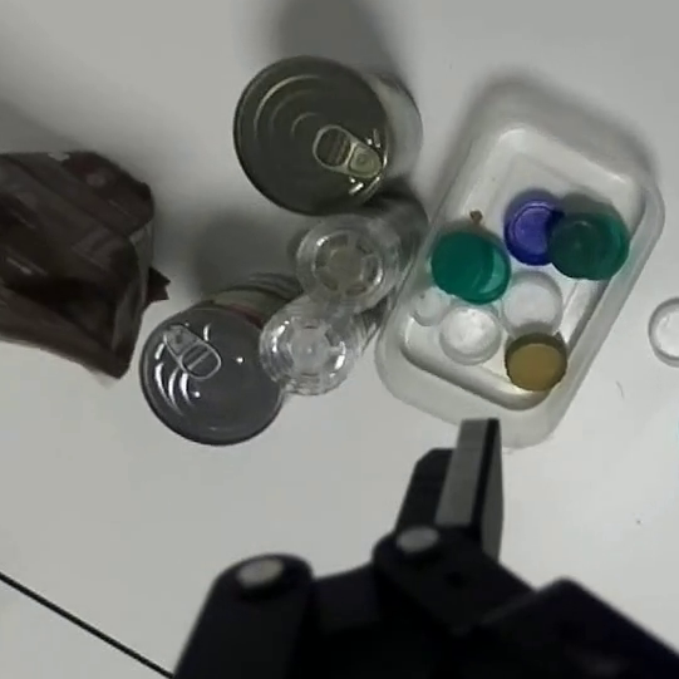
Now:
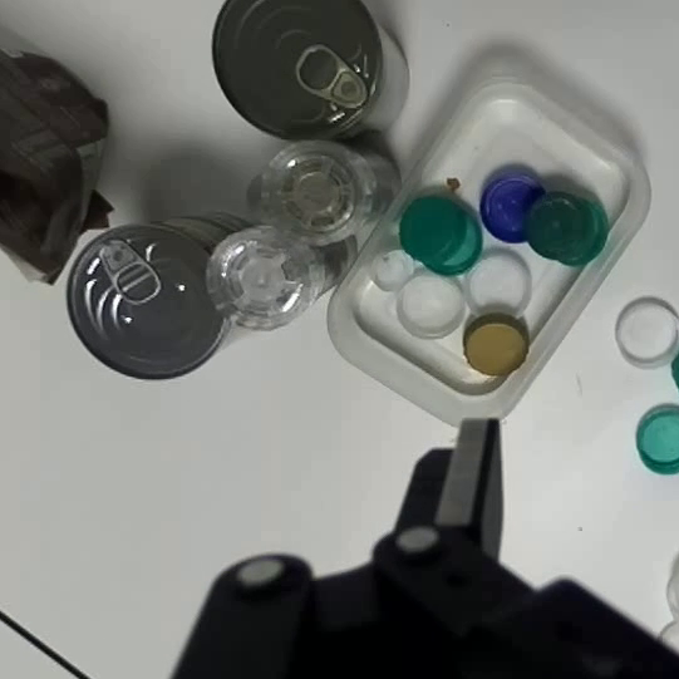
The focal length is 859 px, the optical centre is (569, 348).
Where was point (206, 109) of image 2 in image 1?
[239, 181]
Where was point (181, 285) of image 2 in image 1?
[239, 358]
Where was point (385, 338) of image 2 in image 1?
[433, 367]
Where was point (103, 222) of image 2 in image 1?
[163, 295]
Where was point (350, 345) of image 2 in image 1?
[400, 380]
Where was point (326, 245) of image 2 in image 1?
[363, 311]
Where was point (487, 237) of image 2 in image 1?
[514, 263]
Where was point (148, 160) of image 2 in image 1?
[194, 229]
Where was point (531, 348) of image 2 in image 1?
[570, 360]
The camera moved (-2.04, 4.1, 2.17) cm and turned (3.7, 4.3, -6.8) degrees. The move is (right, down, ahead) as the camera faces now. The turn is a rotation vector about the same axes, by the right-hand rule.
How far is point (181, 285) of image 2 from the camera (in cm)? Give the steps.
Same point in image 1: (239, 358)
Lens distortion: small
With the camera's turn undone = (239, 358) rotated by (-3.7, -4.3, 6.8) degrees = (160, 370)
Shift in y = 370 − 285 = 85 px
Pixels from centre = 370 − 348 = 22 px
Depth = (focal length × move down − pixels from centre × move ahead) ÷ shift = (859 × 4.1 − 22 × 2.17) ÷ 85 = (3521.9 − 47.74) ÷ 85 = 3474.16 ÷ 85 = 40.9 cm
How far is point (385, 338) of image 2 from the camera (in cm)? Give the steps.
Same point in image 1: (433, 367)
Lens distortion: small
With the camera's turn undone = (433, 367) rotated by (-3.7, -4.3, 6.8) degrees = (361, 403)
Shift in y = 403 − 338 = 65 px
Pixels from centre = 403 − 348 = 55 px
Depth = (focal length × move down − pixels from centre × move ahead) ÷ shift = (859 × 4.1 − 55 × 2.17) ÷ 65 = (3521.9 − 119.35) ÷ 65 = 3402.55 ÷ 65 = 52.3 cm
